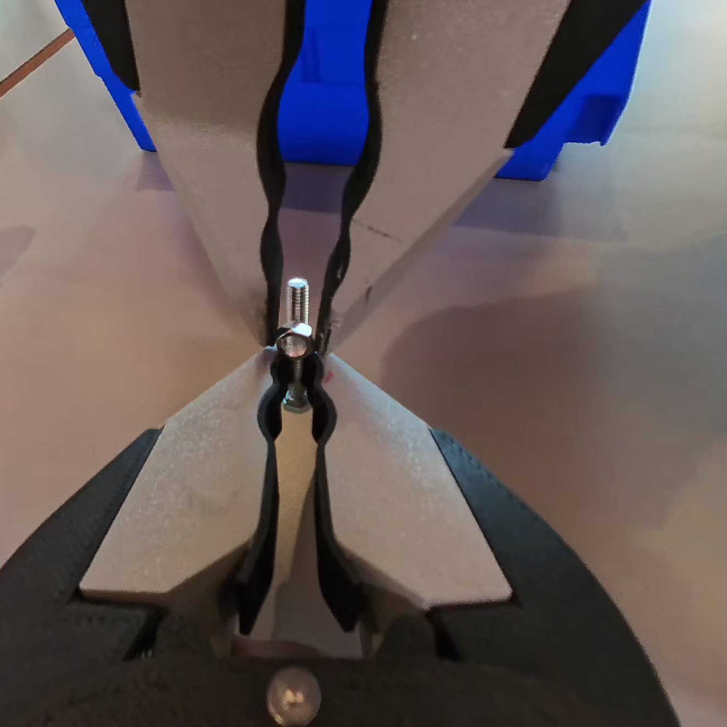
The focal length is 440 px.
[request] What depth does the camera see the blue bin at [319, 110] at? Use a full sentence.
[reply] The distance between the camera and the blue bin at [319, 110] comes out to 25.7 centimetres.
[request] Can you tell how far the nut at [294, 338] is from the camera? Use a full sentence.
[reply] Seen from the camera, the nut at [294, 338] lies at a depth of 11.9 centimetres.
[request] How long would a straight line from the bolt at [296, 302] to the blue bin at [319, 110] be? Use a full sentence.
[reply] In the real scene, the bolt at [296, 302] and the blue bin at [319, 110] are separated by 18.8 centimetres, point to point.
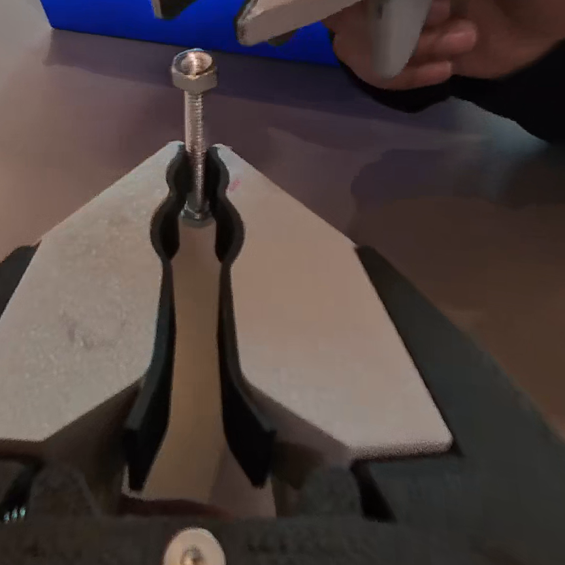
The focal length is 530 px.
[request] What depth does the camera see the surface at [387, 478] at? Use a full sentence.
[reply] The distance between the camera and the surface at [387, 478] comes out to 6.8 centimetres.
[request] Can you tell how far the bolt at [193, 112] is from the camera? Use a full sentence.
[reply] Seen from the camera, the bolt at [193, 112] lies at a depth of 11.3 centimetres.
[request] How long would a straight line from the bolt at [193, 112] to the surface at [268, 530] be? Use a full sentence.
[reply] In the real scene, the bolt at [193, 112] and the surface at [268, 530] are separated by 8.6 centimetres, point to point.
